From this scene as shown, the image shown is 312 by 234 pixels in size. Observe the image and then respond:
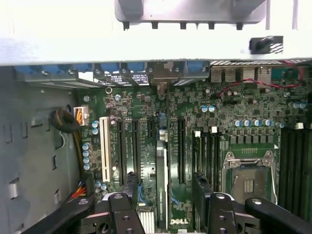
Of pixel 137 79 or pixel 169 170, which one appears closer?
pixel 137 79

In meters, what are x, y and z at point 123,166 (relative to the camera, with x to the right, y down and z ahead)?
(-0.044, 0.067, 0.265)

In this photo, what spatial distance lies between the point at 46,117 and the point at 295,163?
323 millimetres

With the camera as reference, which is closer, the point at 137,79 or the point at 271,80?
the point at 137,79

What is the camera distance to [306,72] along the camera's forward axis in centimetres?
23.2

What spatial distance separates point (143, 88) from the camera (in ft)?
0.851

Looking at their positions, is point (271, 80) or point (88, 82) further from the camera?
point (271, 80)

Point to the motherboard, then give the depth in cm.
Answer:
(196, 121), 26.3 cm

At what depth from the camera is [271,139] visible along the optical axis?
262 mm

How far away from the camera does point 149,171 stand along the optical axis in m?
0.269

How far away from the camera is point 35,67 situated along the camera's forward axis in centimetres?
14.3

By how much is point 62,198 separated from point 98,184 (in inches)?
2.05

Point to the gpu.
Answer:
(161, 195)

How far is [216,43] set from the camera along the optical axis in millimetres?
109

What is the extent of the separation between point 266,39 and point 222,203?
0.093 meters

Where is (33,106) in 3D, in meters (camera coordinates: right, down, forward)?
(-0.110, -0.009, 0.173)

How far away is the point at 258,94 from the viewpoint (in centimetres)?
26.2

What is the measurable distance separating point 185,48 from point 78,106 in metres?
0.194

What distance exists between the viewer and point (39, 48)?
107 millimetres
